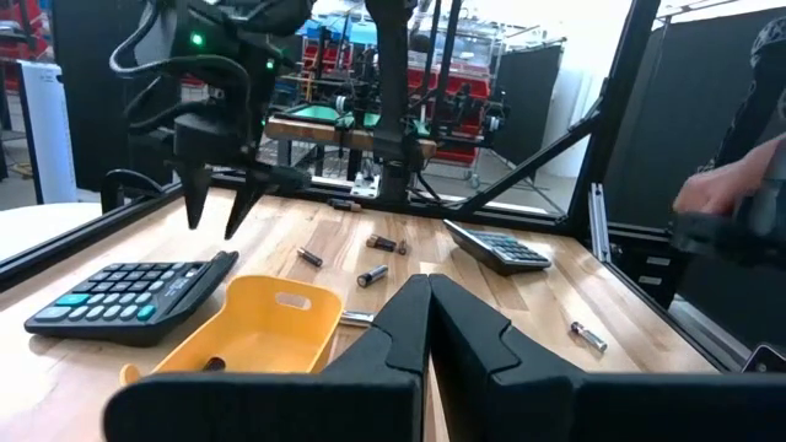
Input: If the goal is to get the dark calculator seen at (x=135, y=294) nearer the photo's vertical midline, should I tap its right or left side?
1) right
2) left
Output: 2
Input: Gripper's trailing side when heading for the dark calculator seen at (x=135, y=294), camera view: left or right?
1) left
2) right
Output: 2
